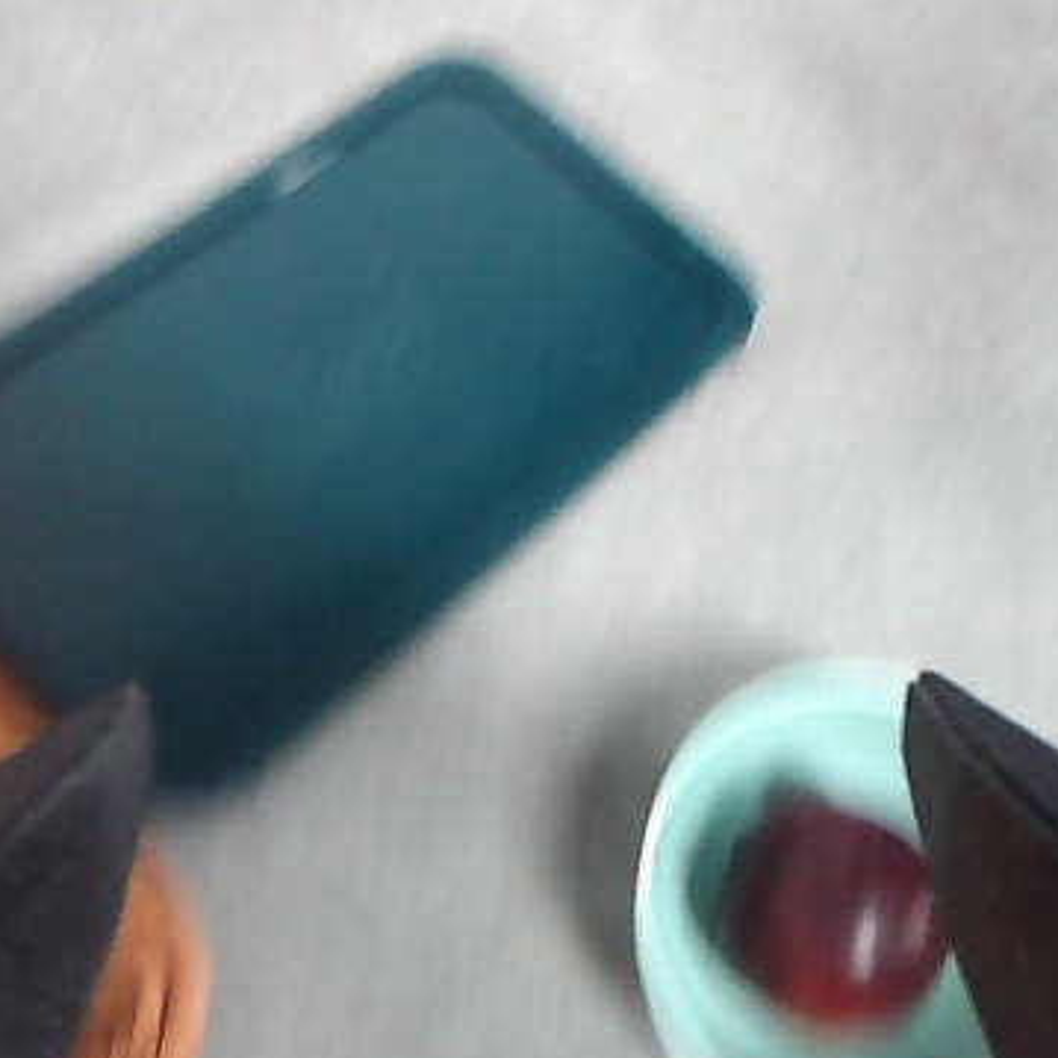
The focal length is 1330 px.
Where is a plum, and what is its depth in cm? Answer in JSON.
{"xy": [841, 909], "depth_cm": 33.6}
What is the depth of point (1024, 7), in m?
0.57
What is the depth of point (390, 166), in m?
0.48
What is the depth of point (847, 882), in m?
0.34
